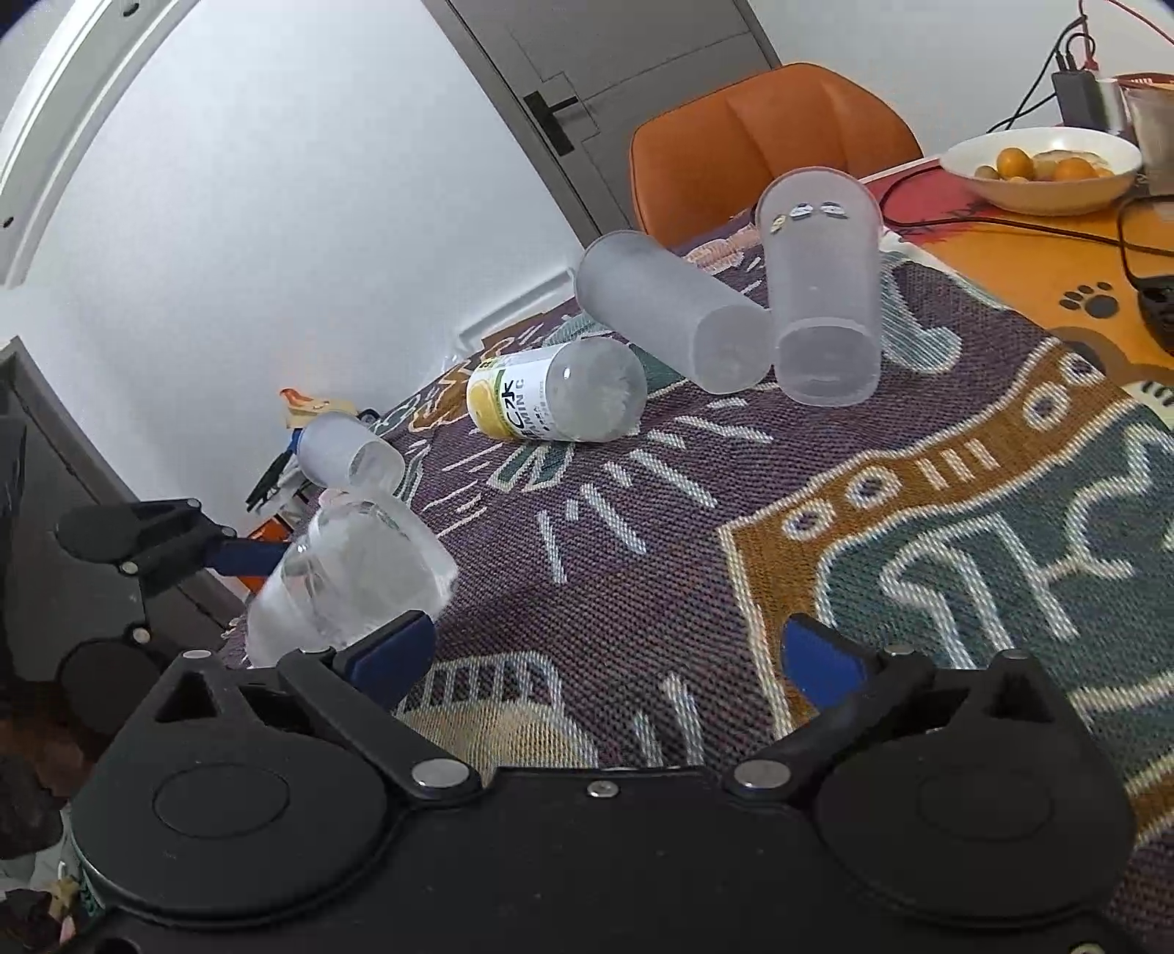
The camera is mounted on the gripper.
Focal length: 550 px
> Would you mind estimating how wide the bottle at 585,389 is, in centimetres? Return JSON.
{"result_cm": 5.6}
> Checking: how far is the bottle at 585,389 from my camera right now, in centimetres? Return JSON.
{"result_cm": 30.3}
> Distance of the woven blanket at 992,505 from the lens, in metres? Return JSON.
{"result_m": 0.162}
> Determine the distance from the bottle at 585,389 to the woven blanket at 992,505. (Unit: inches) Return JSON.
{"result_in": 8.5}
